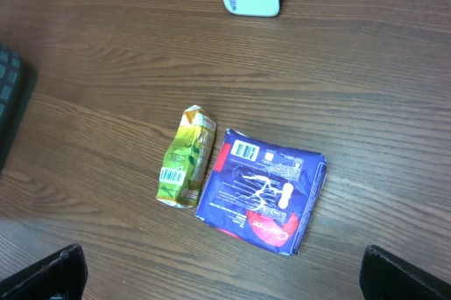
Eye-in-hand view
If the arm picks up objects in order from the right of the image to the left, which does it grab first, the purple packet seen at (268, 176) or the green packet seen at (187, 153)?
The purple packet
If the green packet seen at (187, 153) and the purple packet seen at (268, 176) traded places, would the green packet seen at (187, 153) then be on the left or right of the purple packet seen at (268, 176) in the photo?
Right
